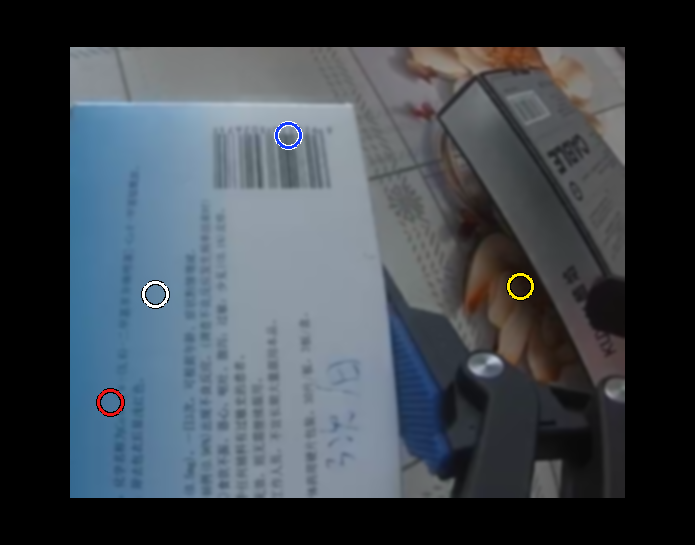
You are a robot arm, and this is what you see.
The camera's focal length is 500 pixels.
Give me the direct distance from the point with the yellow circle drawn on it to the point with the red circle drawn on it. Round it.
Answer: About 16 cm apart.
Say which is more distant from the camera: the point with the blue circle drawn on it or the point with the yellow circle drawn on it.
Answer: The point with the yellow circle drawn on it, I'd say.
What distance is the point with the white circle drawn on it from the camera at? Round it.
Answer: It's about 9 cm away.
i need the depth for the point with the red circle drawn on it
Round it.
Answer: I'd say 8 cm.
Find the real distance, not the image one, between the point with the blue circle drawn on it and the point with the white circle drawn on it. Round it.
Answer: About 5 cm apart.
